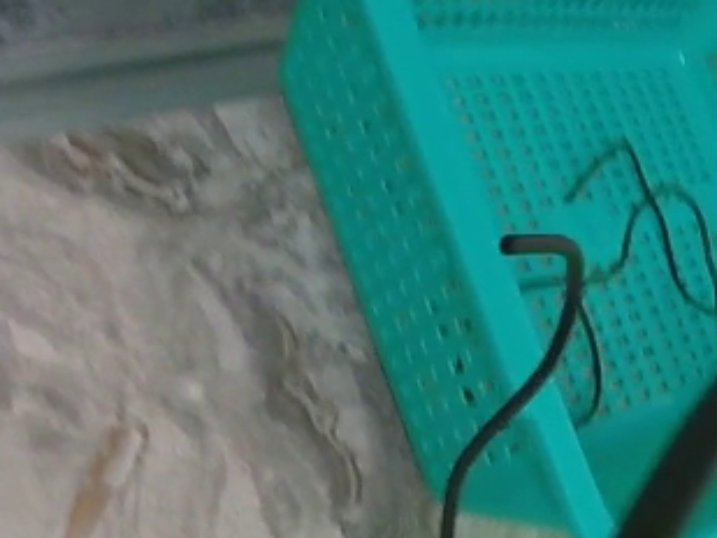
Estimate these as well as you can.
Is the point at (312, 80) set back farther from the camera than the point at (667, 397)? Yes or no? Answer: No
Depth reading at the point at (664, 400)? Report lengths in m. Answer: About 0.427 m from the camera.
Check whether the point at (497, 316) lies at a greater depth than the point at (165, 413). Yes or no? Answer: No
What's the camera's distance to the point at (54, 386)? Report lengths in m. Answer: 0.278 m, roughly.
Let me know the depth of the point at (462, 98). Report lengths in m. Answer: Somewhere near 0.425 m.
